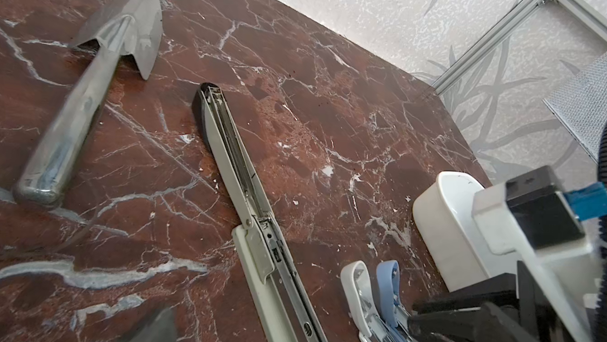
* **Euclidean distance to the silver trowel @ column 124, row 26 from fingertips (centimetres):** 30.6
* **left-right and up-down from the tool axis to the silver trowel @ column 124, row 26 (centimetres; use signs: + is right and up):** [-18.1, 5.4]
